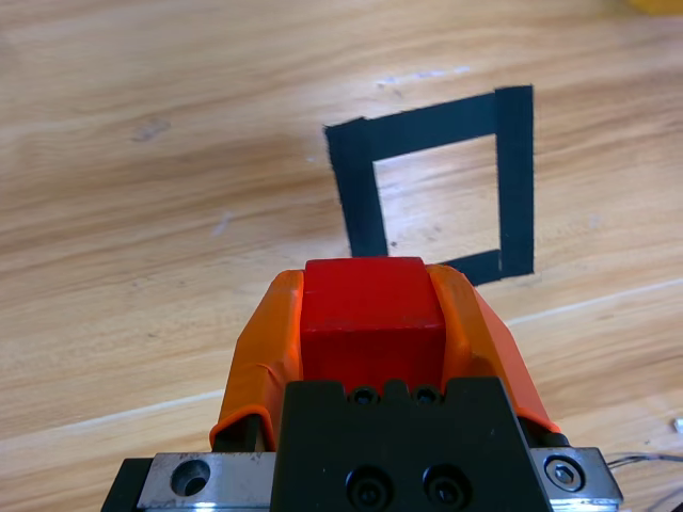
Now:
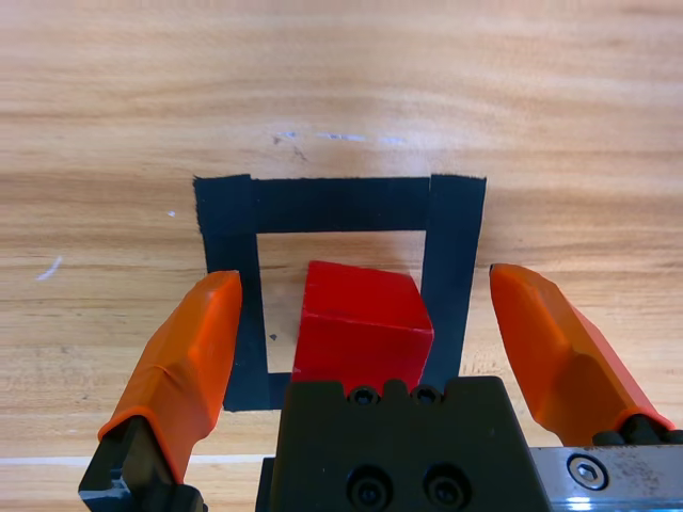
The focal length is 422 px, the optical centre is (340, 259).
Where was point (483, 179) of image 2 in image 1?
[531, 86]
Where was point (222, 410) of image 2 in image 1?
hidden
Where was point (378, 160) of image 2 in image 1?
[454, 86]
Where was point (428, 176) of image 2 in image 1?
[492, 91]
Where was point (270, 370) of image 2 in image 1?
hidden
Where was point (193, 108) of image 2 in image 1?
[319, 74]
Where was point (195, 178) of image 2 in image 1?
[326, 127]
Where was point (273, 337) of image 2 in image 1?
[393, 244]
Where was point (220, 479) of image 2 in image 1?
hidden
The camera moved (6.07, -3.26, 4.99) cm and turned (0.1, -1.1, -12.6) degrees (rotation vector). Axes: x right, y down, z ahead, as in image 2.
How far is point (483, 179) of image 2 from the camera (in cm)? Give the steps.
Match in image 1: (531, 86)
Lens distortion: small
Without the rotation = (531, 86) rotated by (-0.1, 1.1, 12.6) degrees = (574, 132)
Shift in x = 574 - 483 = 91 px
Pixels from centre = 574 - 340 = 234 px
Depth = (focal length * move right - pixels from centre * move ahead) / shift = (422 * 6.07 - 234 * 4.99) / 91 = (2561.54 - 1167.66) / 91 = 1393.88 / 91 = 15.3 cm
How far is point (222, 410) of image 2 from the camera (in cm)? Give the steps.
Match in image 1: hidden, so can't triangulate
Estimated depth ~ 18.5 cm
